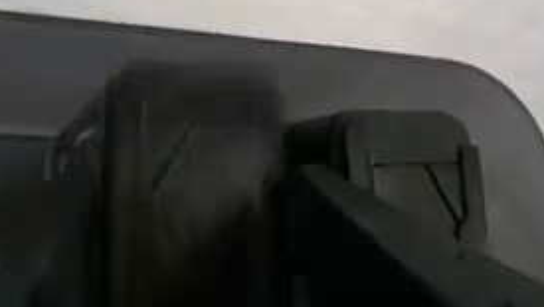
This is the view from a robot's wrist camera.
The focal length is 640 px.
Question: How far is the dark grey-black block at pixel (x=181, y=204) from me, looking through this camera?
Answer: Approx. 91 millimetres

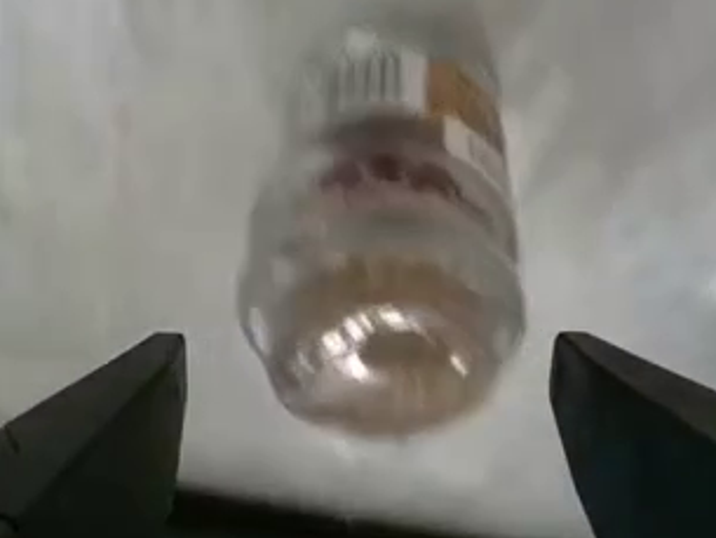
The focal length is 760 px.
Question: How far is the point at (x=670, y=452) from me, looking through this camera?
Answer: Approx. 81 millimetres

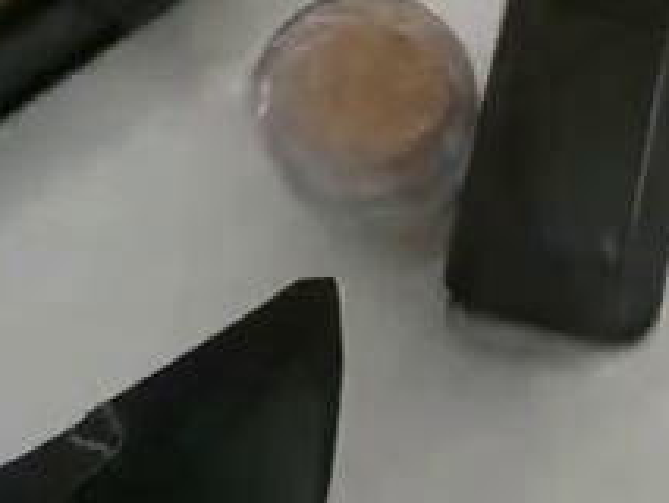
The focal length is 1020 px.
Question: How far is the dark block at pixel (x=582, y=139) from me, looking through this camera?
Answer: Approx. 149 millimetres

